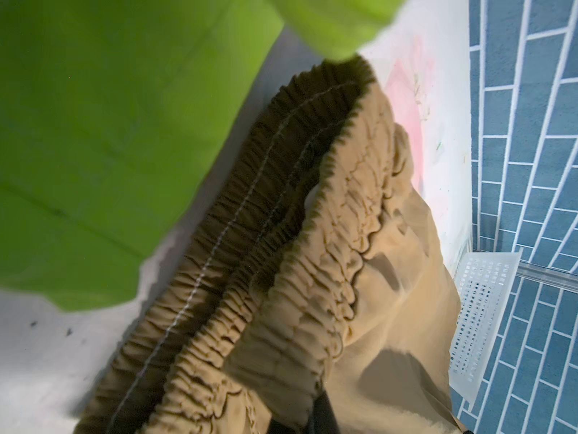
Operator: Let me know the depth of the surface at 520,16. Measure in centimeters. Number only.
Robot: 27.0
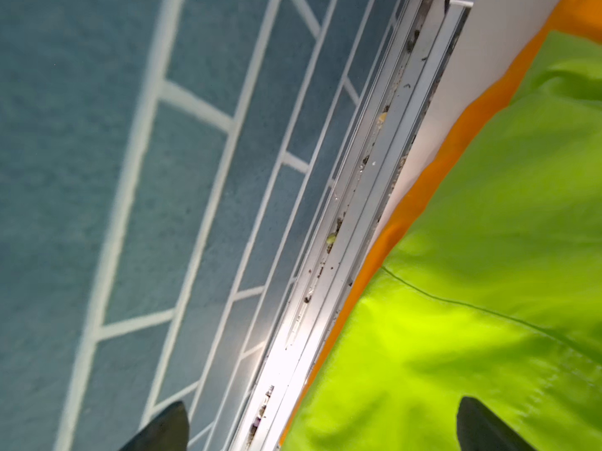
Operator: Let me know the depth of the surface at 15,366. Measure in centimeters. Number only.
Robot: 11.1
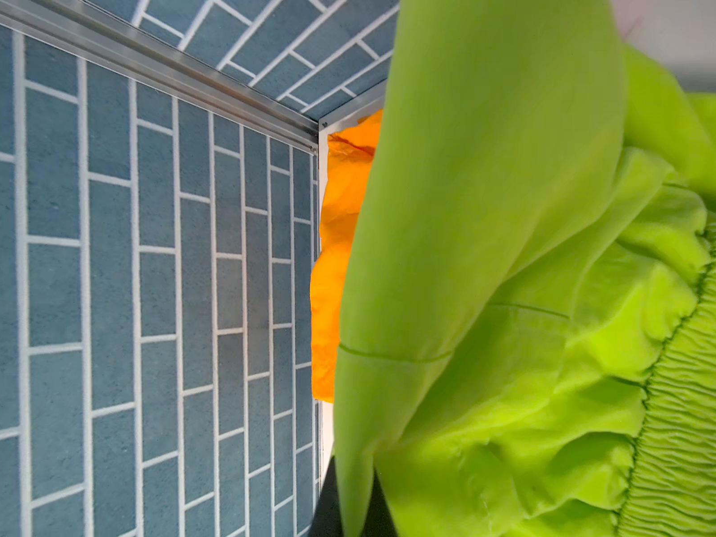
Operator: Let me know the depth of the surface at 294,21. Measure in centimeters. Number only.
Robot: 29.7
